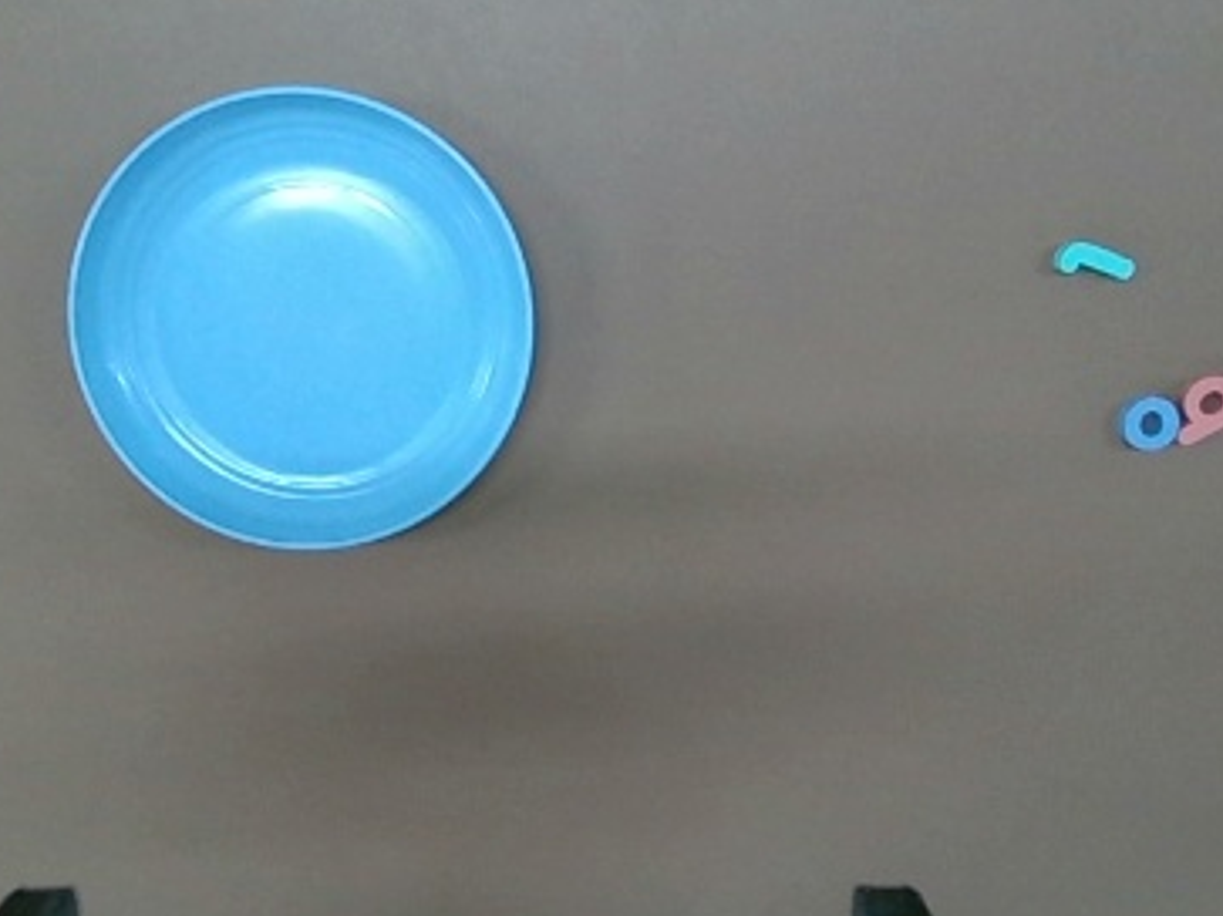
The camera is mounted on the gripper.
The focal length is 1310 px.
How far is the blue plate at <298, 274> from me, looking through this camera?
22.3 inches
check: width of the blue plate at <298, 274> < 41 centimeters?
yes
